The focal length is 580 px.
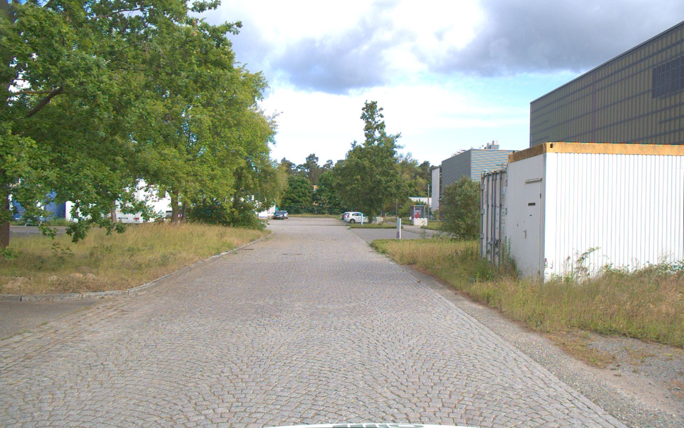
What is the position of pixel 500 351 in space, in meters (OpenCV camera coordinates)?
(1.75, 1.54, 6.59)

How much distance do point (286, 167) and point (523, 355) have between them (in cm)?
3139

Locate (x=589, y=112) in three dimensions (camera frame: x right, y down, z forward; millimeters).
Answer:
(15800, -6090, 37527)

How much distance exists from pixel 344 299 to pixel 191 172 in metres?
18.1

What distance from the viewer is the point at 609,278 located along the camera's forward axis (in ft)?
33.5

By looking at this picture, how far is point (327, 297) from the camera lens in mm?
10876

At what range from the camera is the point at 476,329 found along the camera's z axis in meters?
7.93

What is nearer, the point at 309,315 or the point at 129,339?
the point at 129,339

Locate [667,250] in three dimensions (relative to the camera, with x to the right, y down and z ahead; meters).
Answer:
(6.16, 0.73, 11.07)

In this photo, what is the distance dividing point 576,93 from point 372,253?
22611 mm

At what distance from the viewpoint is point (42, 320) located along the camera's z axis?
8.55 metres

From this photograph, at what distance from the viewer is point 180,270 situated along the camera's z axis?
1491 centimetres

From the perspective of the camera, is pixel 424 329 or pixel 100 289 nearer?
pixel 424 329

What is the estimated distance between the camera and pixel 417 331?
25.5 feet

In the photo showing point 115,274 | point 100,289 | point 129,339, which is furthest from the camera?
point 115,274

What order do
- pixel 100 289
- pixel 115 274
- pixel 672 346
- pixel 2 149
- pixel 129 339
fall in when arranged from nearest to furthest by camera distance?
pixel 672 346 → pixel 129 339 → pixel 2 149 → pixel 100 289 → pixel 115 274

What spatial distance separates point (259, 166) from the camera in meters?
37.1

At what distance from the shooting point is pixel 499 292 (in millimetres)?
9993

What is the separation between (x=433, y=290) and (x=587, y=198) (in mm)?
3497

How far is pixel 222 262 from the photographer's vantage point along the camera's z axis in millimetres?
19878

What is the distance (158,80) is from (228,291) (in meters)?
4.49

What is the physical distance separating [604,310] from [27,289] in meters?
9.75

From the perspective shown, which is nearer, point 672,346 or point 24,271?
point 672,346
